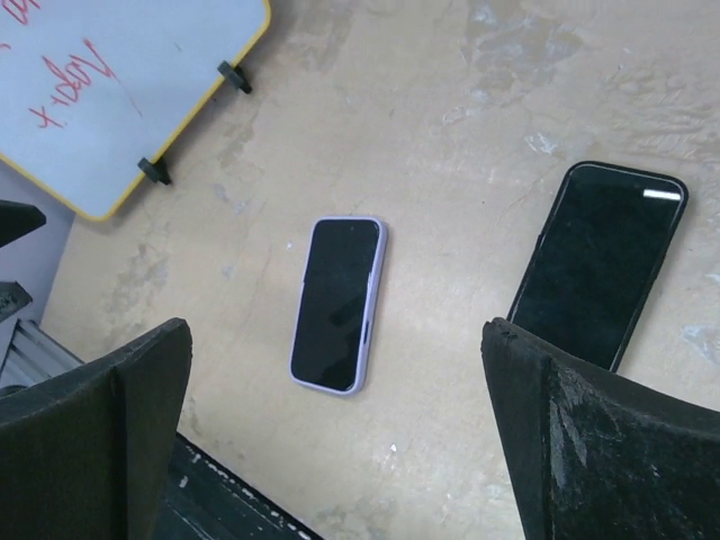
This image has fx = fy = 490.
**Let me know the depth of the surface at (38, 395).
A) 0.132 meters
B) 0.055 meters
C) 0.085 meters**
C

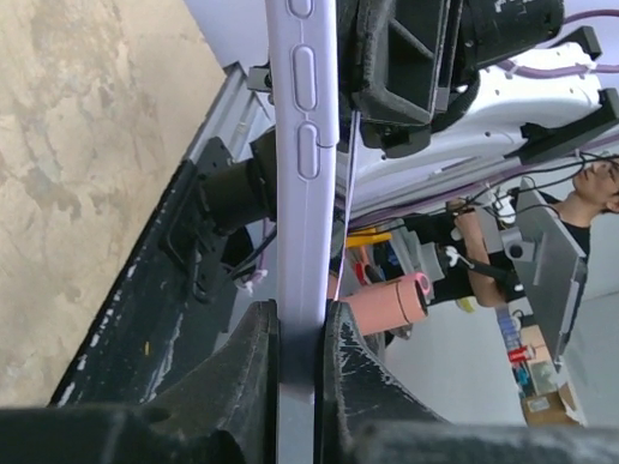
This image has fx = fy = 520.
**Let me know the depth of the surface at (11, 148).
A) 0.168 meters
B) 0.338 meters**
B

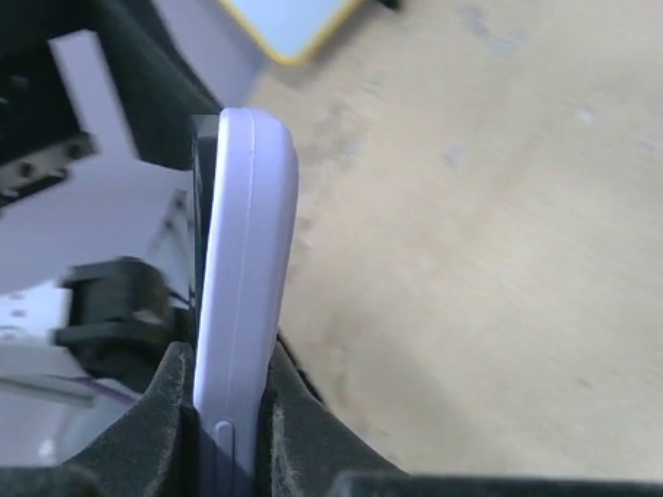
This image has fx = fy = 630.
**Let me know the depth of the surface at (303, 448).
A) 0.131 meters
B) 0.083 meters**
B

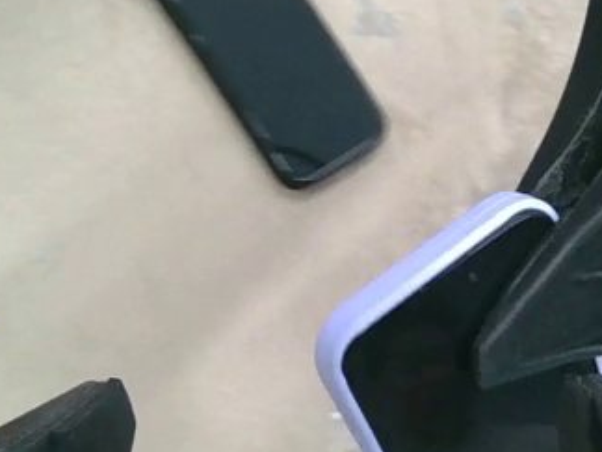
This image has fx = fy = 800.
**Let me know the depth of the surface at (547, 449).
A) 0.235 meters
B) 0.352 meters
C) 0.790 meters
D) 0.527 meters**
A

